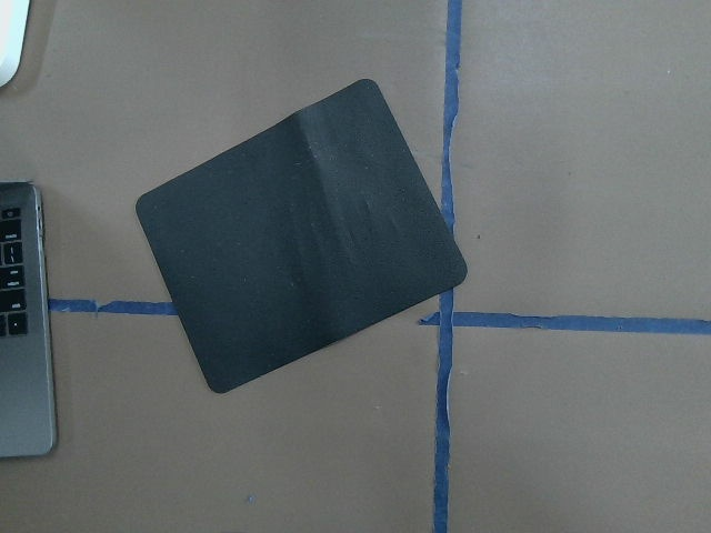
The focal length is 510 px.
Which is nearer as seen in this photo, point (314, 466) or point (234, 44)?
point (314, 466)

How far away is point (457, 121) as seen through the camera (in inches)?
14.41

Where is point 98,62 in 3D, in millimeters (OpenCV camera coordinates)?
(-209, -164, 415)

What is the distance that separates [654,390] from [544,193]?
0.148 metres

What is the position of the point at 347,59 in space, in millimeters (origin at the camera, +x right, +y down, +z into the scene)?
(-7, -153, 381)

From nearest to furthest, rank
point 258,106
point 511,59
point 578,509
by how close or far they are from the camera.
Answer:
point 578,509
point 511,59
point 258,106

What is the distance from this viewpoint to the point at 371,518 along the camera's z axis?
362 mm

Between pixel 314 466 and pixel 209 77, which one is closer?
pixel 314 466

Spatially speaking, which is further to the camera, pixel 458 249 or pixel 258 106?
pixel 258 106

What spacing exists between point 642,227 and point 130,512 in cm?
42.5

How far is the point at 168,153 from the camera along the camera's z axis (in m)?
0.401

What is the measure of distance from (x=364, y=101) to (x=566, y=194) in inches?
6.18

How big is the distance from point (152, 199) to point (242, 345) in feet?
0.443

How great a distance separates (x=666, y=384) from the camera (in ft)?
1.100

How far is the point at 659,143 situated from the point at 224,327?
1.083 feet

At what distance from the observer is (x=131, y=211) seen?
403 mm

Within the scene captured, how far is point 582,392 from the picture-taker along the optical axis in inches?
13.52

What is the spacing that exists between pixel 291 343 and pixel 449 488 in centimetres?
14.9

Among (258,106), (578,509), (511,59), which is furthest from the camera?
(258,106)

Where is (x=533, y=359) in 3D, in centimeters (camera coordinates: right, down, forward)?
(12.0, 6.4, 35.0)

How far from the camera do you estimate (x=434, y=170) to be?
367 mm

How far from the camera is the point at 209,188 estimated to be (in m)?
0.393

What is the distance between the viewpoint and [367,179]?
373 mm
